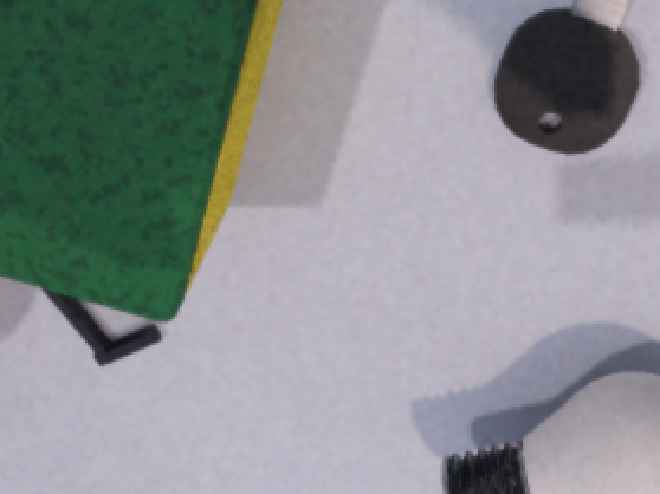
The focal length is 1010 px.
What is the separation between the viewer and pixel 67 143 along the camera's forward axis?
14.6cm

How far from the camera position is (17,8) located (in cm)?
13.8

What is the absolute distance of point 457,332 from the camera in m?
0.201

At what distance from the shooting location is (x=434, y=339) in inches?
7.98

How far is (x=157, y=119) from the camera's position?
142 millimetres

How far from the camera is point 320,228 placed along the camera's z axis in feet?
0.636

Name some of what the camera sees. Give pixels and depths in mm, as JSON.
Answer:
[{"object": "bulb", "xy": [597, 466], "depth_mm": 177}, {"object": "hex key", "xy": [98, 336], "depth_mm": 209}]
